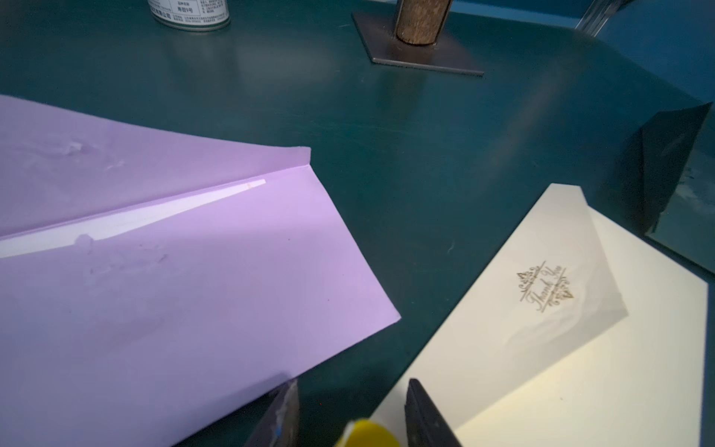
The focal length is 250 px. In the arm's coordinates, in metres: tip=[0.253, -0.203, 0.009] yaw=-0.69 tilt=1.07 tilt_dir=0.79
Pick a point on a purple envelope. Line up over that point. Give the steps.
Purple envelope: at (155, 270)
Spot straight below the gripper: (351, 381)
Offset right in the picture ≈ -0.088 m
Offset up in the picture ≈ 0.039 m
Picture right, in the arm's axes = (cos(yaw), sin(yaw)) = (cos(-0.69), sin(-0.69)) = (0.771, -0.637)
Picture up, in the arm's axes = (-sin(yaw), cos(yaw)) = (0.637, 0.771)
Move = offset right × picture right + offset up × picture up = -0.088 × (0.771, -0.637) + 0.039 × (0.637, 0.771) = (-0.043, 0.086) m
Goal = tip + move = (0.253, -0.203) + (-0.043, 0.086) = (0.210, -0.117) m
Length of the move = √((-0.043)² + 0.086²) = 0.096 m
Lined up before the move (within 0.02 m)? 0.096 ≥ 0.02, so no
